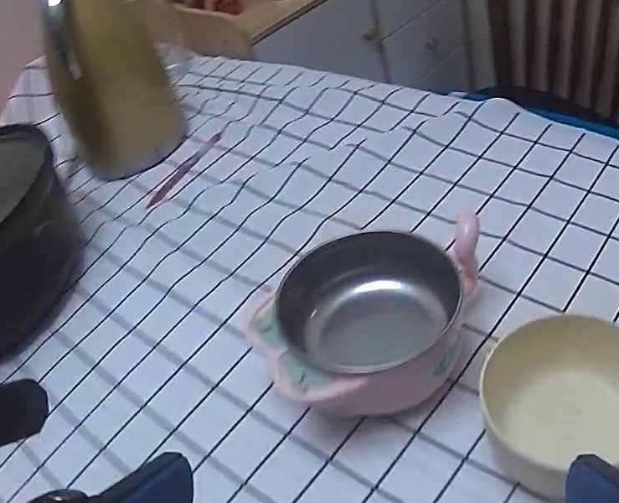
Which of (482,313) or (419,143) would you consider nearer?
(482,313)

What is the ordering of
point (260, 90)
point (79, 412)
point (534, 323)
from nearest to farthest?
point (534, 323), point (79, 412), point (260, 90)

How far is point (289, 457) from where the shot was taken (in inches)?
15.86

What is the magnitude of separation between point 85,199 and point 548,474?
23.04 inches

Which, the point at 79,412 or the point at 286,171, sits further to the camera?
the point at 286,171

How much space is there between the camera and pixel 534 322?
365mm

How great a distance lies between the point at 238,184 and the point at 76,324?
21.4 centimetres

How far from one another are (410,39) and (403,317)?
869 mm

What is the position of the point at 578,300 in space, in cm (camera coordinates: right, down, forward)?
(20.0, 3.4, 43.8)

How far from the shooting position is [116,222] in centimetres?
65.0

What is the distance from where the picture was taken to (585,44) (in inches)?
42.88

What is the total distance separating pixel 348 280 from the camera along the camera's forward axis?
444 millimetres

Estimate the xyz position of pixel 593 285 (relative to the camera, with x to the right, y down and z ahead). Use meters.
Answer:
(0.216, 0.023, 0.444)

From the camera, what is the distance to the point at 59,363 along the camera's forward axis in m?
0.52

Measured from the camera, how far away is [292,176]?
627 millimetres

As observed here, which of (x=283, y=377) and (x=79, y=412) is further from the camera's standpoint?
(x=79, y=412)

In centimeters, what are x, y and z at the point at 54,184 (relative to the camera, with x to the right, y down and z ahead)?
(-24.0, -6.6, 55.4)

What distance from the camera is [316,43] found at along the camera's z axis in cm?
96.7

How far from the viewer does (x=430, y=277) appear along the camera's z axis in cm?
42.2

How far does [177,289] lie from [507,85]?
38.67 inches

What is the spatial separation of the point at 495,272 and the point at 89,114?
1.543 ft

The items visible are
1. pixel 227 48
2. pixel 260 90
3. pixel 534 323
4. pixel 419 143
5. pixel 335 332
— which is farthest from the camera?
pixel 227 48

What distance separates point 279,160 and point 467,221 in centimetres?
29.0
